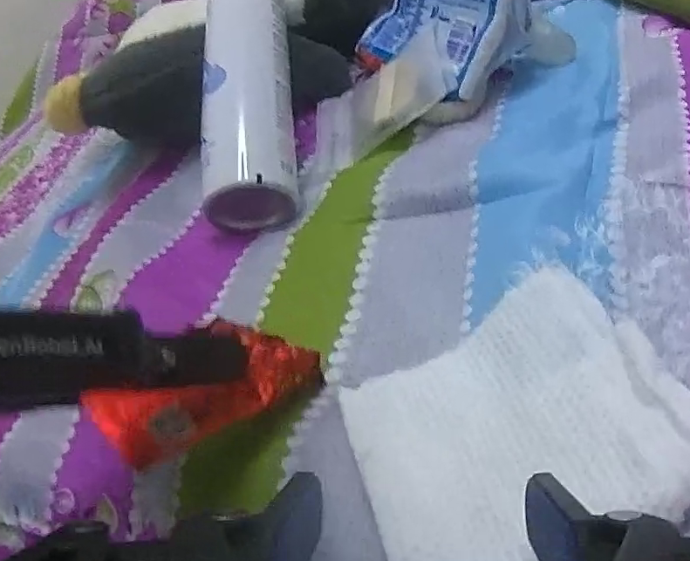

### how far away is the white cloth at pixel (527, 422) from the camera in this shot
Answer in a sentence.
From the viewpoint of this photo, the white cloth at pixel (527, 422) is 21.8 centimetres away.

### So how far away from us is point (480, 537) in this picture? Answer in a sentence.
From the viewpoint of this photo, point (480, 537) is 19.5 centimetres away.

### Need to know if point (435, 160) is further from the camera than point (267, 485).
yes

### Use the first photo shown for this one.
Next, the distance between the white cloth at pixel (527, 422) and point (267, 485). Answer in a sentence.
The distance separating the white cloth at pixel (527, 422) and point (267, 485) is roughly 10.4 centimetres.

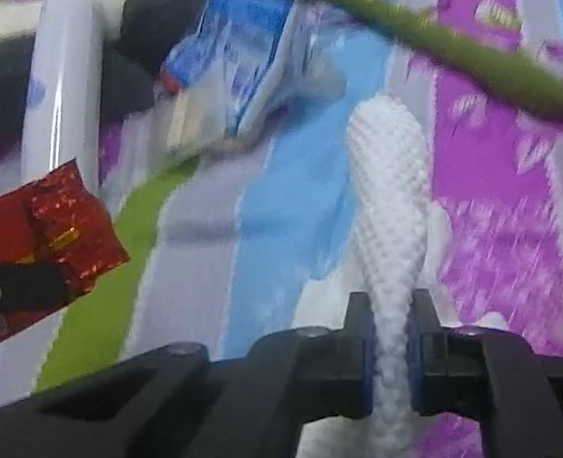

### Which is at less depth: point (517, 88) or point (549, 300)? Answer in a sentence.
Out of point (517, 88) and point (549, 300), closest to the camera is point (549, 300).

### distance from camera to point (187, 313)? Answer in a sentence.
Point (187, 313) has a depth from the camera of 33.2 centimetres.

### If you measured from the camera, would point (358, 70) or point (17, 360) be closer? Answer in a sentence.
Between point (17, 360) and point (358, 70), the nearer to the camera turns out to be point (17, 360).

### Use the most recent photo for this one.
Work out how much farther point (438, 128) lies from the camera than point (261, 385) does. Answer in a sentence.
Relative to the camera, point (438, 128) is deeper than point (261, 385) by 31.4 centimetres.

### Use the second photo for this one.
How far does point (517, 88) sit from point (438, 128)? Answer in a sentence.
Taking depth into account, point (438, 128) and point (517, 88) are 6.7 centimetres apart.

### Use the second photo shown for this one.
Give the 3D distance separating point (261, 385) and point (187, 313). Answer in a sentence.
From point (261, 385) to point (187, 313) it is 24.8 centimetres.

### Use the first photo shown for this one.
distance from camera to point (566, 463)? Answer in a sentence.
Seen from the camera, point (566, 463) lies at a depth of 19.8 centimetres.

